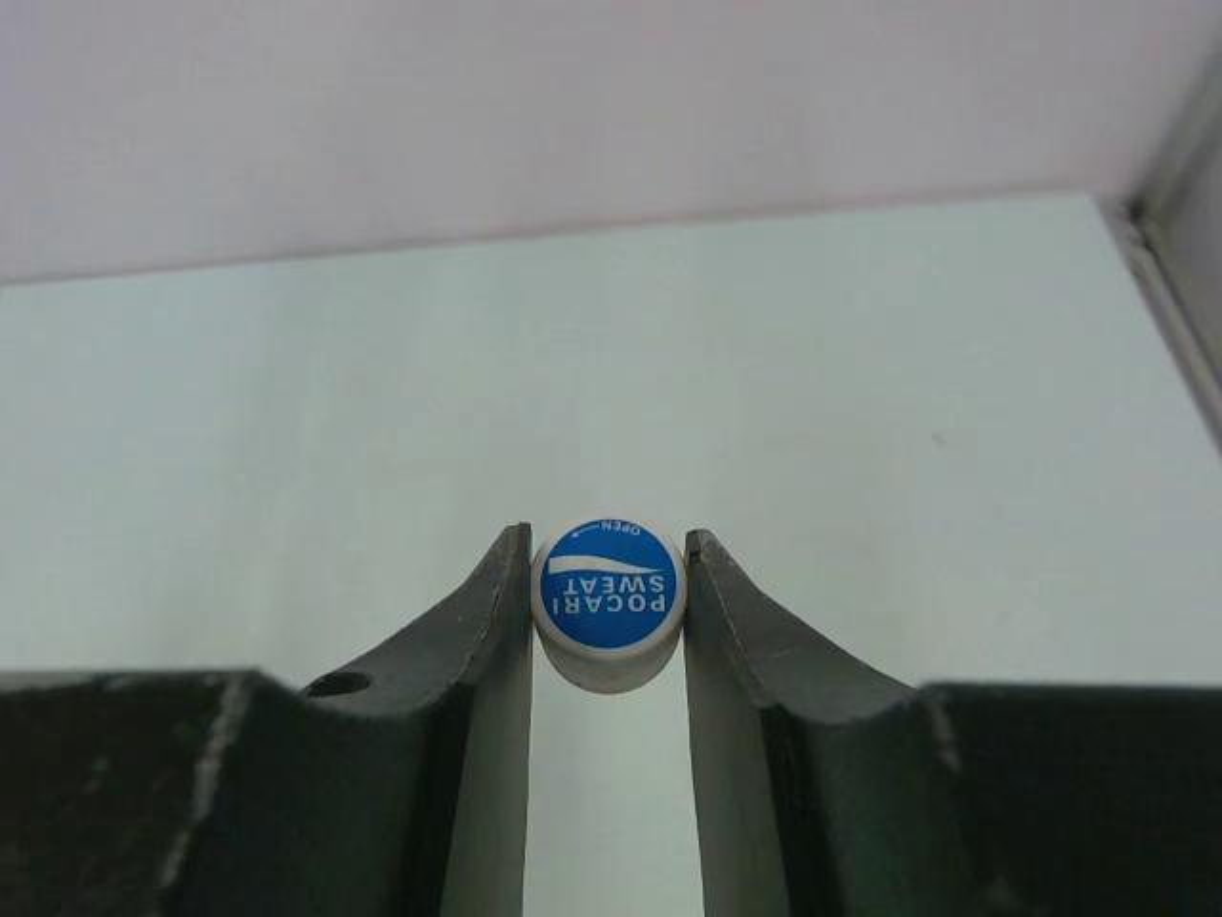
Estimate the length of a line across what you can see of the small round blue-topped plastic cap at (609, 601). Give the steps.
Actual size ≈ 3.1 cm
Opposite edges: (609, 516), (609, 692)
Size in the image = 692 - 516 = 176 px
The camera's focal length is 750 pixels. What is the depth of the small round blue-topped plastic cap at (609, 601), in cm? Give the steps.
Distance from the camera = focal length · actual size / size in the image = 750 · 3.1 / 176 = 13.2 cm
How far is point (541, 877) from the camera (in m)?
0.395
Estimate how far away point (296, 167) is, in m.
0.624
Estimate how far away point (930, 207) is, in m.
0.631
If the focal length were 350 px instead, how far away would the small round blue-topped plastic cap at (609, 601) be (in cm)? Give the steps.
Distance from the camera = focal length · actual size / size in the image = 350 · 3.1 / 176 = 6.2 cm
